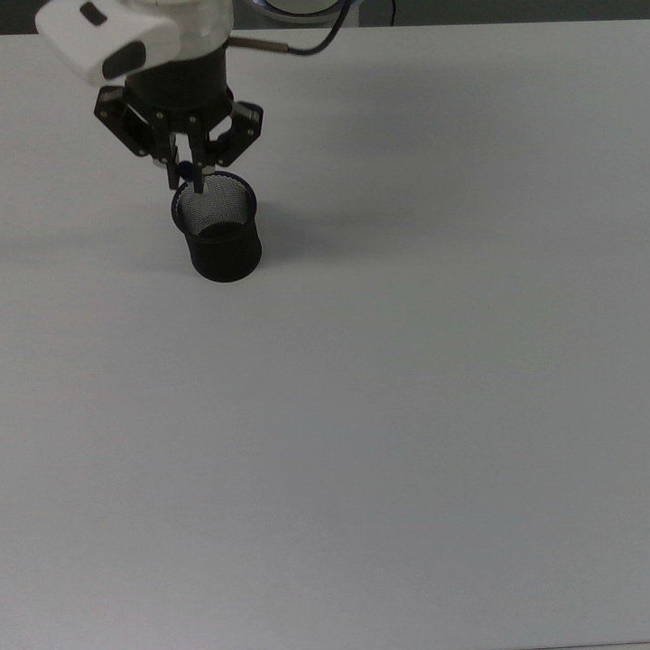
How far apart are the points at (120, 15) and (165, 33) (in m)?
0.03
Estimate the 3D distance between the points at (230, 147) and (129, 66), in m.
0.15
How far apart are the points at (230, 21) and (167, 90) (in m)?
0.07
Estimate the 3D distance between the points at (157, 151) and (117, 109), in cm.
4.6
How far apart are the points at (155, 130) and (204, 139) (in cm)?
4.1
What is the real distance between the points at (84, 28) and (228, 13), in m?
0.10
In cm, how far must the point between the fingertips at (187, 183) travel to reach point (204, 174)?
2.9
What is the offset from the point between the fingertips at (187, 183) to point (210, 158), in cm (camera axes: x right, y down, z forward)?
2.9, -1.5, -4.0
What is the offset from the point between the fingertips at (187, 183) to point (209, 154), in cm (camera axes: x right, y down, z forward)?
2.9, -1.7, -4.4
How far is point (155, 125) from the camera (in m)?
0.64
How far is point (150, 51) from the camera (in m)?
0.53
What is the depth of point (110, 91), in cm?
64.4
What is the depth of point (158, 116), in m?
0.63
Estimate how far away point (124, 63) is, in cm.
52.3
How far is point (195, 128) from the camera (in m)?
0.64
